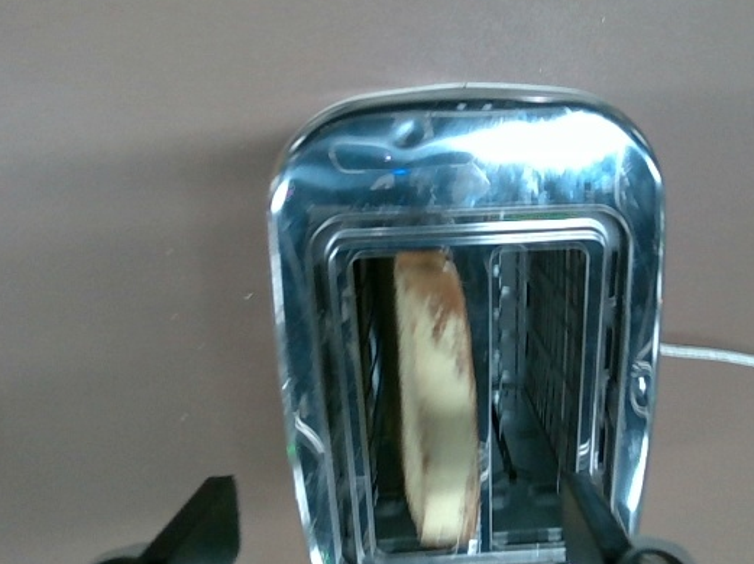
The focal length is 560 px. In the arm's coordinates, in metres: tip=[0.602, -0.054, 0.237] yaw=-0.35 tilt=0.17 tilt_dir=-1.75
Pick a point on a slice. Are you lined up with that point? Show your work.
Slice: at (437, 395)
Where the gripper would land: (403, 418)
Error right in the picture ~ 0.013 m
Error up in the picture ~ 0.011 m
Picture right, in the arm's axes = (cos(yaw), sin(yaw)) = (cos(-0.35), sin(-0.35)) = (0.939, -0.343)
Picture up, in the arm's axes = (-sin(yaw), cos(yaw)) = (0.343, 0.939)
Move = error right * picture right + error up * picture up = 0.013 * (0.939, -0.343) + 0.011 * (0.343, 0.939) = (0.016, 0.006) m
Target = tip + move = (0.602, -0.054) + (0.016, 0.006) = (0.618, -0.048) m
Length of the move = sqrt(0.016**2 + 0.006**2) = 0.017 m
Lined up (within 0.02 m)? 0.017 < 0.02, so yes
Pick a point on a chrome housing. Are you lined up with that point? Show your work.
Chrome housing: at (466, 190)
Where the gripper would land: (403, 418)
Error right in the picture ~ 0.025 m
Error up in the picture ~ 0.078 m
Picture right, in the arm's axes = (cos(yaw), sin(yaw)) = (cos(-0.35), sin(-0.35)) = (0.939, -0.343)
Picture up, in the arm's axes = (-sin(yaw), cos(yaw)) = (0.343, 0.939)
Move = error right * picture right + error up * picture up = 0.025 * (0.939, -0.343) + 0.078 * (0.343, 0.939) = (0.050, 0.065) m
Target = tip + move = (0.602, -0.054) + (0.050, 0.065) = (0.652, 0.011) m
Length of the move = sqrt(0.050**2 + 0.065**2) = 0.082 m
Lined up (within 0.02 m)? 0.082 >= 0.02, so no
